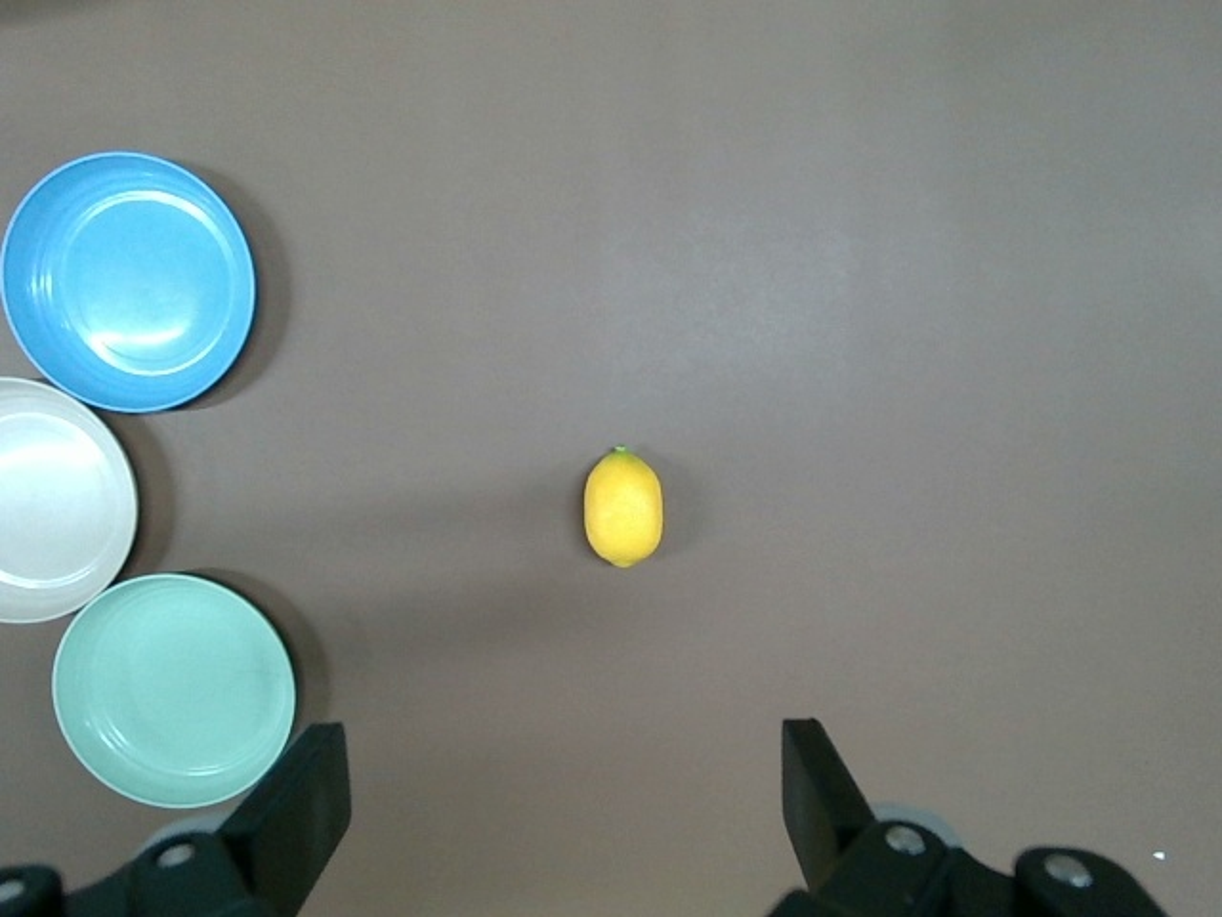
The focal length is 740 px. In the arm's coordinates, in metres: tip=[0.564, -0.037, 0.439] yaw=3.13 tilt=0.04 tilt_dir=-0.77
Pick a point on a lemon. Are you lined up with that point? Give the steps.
Lemon: pixel (621, 486)
Going straight down, the gripper lands at: (612, 498)
Error right in the image ≈ 0.007 m
Error up in the image ≈ 0.008 m
Image right, in the arm's axes = (cos(yaw), sin(yaw)) = (cos(3.13), sin(3.13)) = (-1.000, 0.012)
Image up, in the arm's axes = (-sin(yaw), cos(yaw)) = (-0.012, -1.000)
Move = error right · image right + error up · image up = 0.007 · (-1.000, 0.012) + 0.008 · (-0.012, -1.000) = (-0.007, -0.008) m
Target = tip + move = (0.564, -0.037) + (-0.007, -0.008) = (0.557, -0.045) m
Distance to move = √((-0.007)² + (-0.008)²) = 0.011 m
Lined up (within 0.02 m)? 0.011 < 0.02, so yes
